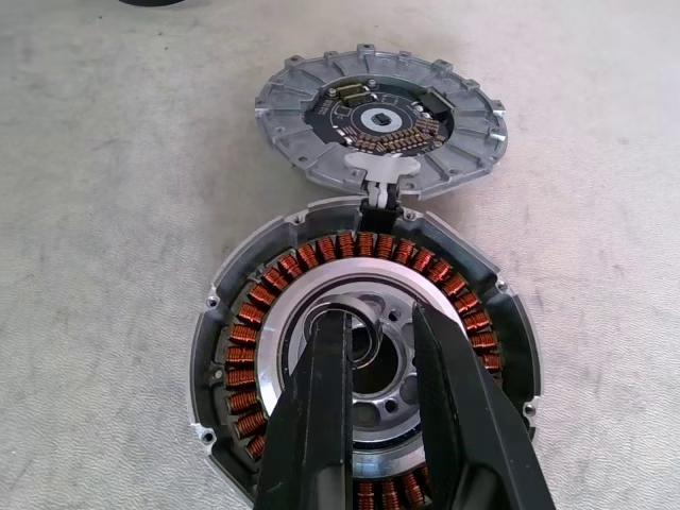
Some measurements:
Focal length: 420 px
- Looking at this photo, what's the depth of the point at [441, 320]?
(A) 125 mm
(B) 262 mm
(C) 87 mm
(D) 181 mm
- C
- What distance is there between the point at [137, 330] and the point at [57, 138]?
(A) 889 mm
(B) 404 mm
(C) 184 mm
(D) 84 mm
- D
- So how far away from us is the point at [137, 330] in this picture?
(A) 207 mm
(B) 133 mm
- B
- Depth to the point at [57, 138], please.
(A) 37 mm
(B) 77 mm
(C) 157 mm
- C
- I'd like the distance from the camera to the point at [32, 343].
(A) 129 mm
(B) 280 mm
- A
- What's the range from the camera to the point at [557, 146]?
(A) 99 mm
(B) 56 mm
(C) 177 mm
(D) 31 mm
- C
- Guess how far the point at [341, 162] is from the lens.
(A) 133 mm
(B) 266 mm
(C) 533 mm
- A
